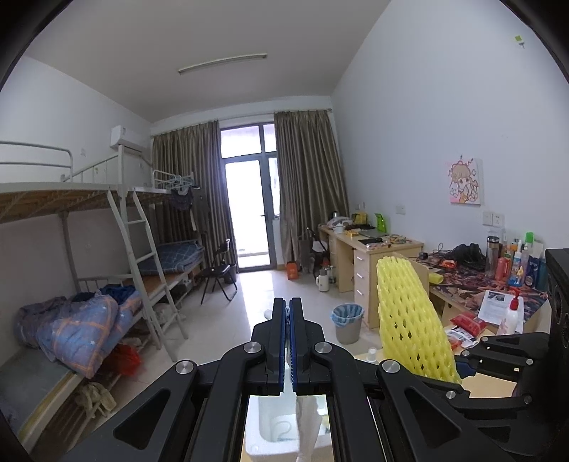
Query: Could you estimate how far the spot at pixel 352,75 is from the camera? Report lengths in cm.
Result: roughly 219.6 centimeters
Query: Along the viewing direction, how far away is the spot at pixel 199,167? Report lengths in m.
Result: roughly 3.293 meters
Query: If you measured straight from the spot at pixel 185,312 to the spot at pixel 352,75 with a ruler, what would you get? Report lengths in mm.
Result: roughly 3793 millimeters
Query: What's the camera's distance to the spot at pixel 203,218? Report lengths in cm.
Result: roughly 328.6 centimeters
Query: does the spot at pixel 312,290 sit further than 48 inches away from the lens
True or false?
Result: true
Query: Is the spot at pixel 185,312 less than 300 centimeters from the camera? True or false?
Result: true
